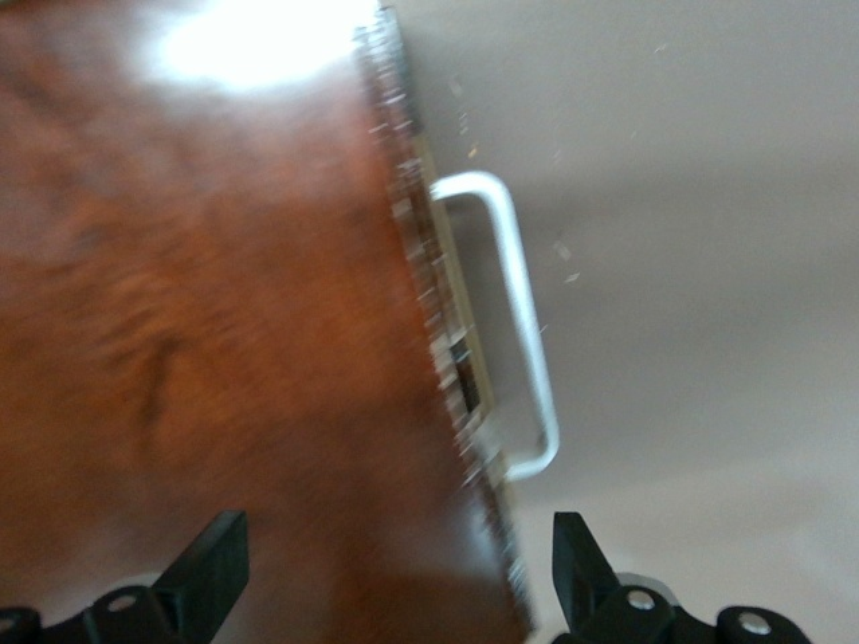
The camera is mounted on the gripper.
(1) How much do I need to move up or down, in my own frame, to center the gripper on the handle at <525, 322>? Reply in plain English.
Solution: A correction of 4.4 cm up.
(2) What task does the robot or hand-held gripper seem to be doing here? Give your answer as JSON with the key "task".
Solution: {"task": "apparently approaching a handle on a brown wooden piece, perhaps to pull it"}
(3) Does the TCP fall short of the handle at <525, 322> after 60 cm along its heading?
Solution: No
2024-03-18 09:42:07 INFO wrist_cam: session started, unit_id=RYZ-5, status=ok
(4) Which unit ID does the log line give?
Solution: RYZ-5
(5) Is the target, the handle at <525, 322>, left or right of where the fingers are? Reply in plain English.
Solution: Right, I think.
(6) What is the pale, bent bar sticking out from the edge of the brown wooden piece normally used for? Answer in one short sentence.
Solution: It looks like a handle, which is normally gripped to pull something open or closed.
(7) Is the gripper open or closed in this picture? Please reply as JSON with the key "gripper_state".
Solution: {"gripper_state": "open"}
